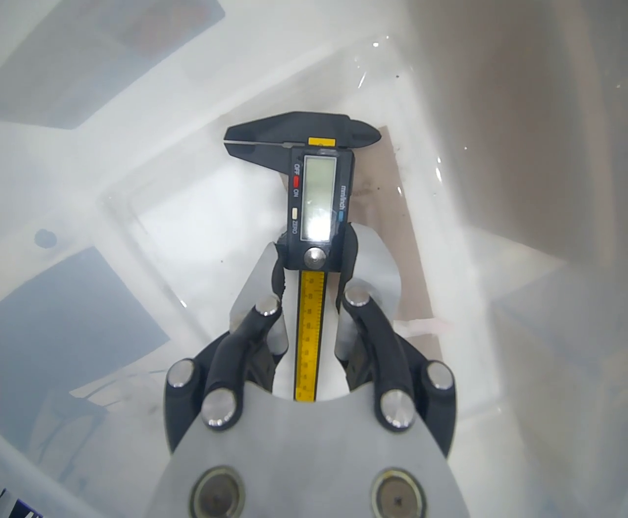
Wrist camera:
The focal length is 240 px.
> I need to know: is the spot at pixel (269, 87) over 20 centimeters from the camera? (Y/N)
N.
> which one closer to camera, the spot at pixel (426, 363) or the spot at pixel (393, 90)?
The spot at pixel (426, 363).
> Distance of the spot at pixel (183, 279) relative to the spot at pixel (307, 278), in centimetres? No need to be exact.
8 centimeters.
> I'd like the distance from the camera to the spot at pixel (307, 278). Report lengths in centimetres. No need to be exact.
12 centimeters.
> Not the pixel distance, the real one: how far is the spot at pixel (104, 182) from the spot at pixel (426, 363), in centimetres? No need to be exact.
17 centimeters.
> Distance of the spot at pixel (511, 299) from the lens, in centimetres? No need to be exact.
12 centimeters.
